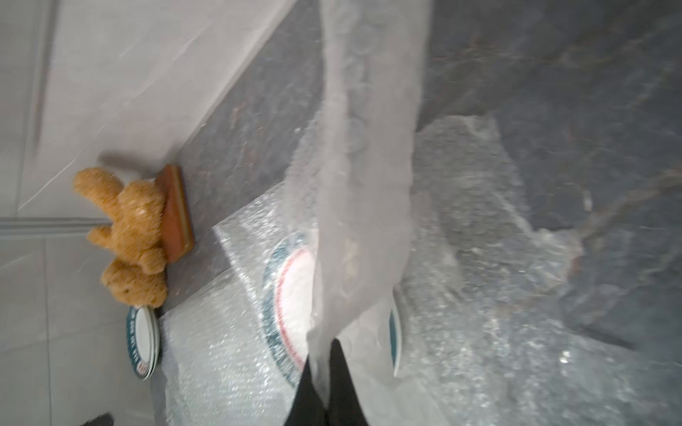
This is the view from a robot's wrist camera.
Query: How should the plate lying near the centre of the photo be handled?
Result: Gently, supporting it by the rim.
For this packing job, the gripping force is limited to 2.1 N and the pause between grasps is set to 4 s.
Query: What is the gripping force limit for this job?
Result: The gripping force limit is 2.1 N.
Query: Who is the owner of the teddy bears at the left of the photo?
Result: The photo does not show who owns the teddy bears.
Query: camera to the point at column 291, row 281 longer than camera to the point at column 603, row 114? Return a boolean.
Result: true
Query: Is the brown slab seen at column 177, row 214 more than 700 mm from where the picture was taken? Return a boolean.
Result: false
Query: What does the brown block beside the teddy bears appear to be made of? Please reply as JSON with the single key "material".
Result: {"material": "wood"}
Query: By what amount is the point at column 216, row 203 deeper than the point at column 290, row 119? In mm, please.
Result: approximately 108 mm
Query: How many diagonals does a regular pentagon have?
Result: Five diagonals.
